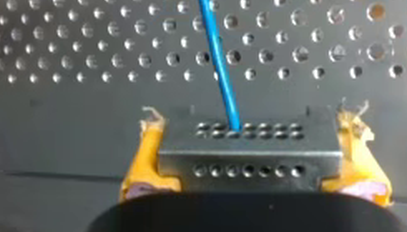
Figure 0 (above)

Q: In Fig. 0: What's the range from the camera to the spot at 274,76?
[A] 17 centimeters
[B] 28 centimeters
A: [B] 28 centimeters
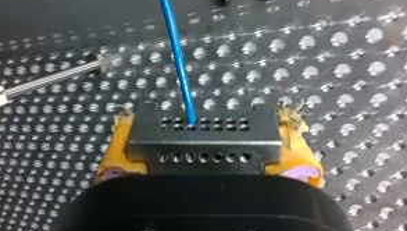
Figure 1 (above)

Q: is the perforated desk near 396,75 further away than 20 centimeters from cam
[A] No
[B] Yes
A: [B] Yes
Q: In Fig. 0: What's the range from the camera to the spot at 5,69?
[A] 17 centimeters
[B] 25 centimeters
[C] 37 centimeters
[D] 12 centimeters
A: [C] 37 centimeters
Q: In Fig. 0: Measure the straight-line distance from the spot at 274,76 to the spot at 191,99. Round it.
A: 6 centimeters
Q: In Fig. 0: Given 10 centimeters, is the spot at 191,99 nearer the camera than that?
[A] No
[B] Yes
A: [A] No
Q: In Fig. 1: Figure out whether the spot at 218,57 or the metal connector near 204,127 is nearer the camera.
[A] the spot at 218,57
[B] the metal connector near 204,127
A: [B] the metal connector near 204,127
